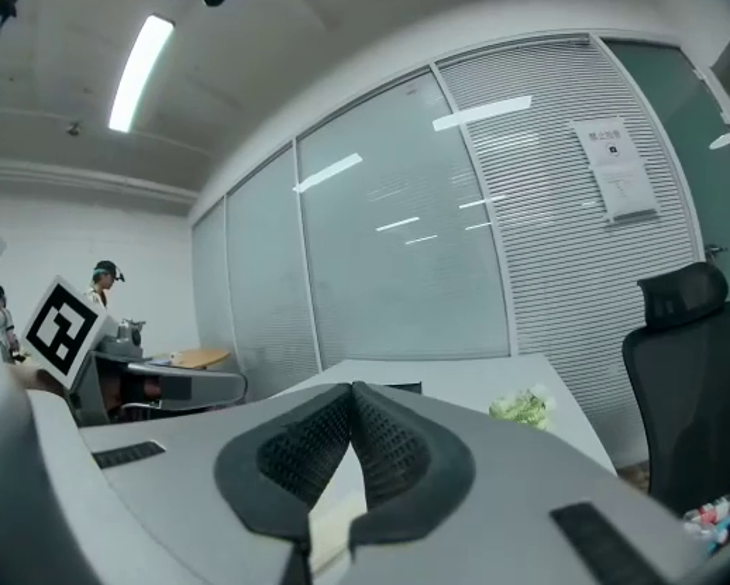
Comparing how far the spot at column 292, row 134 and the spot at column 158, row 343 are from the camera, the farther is the spot at column 158, row 343.
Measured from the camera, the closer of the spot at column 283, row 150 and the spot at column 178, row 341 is the spot at column 283, row 150.
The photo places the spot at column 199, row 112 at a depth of 1.54 m.
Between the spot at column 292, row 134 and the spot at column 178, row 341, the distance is 2.65 m.
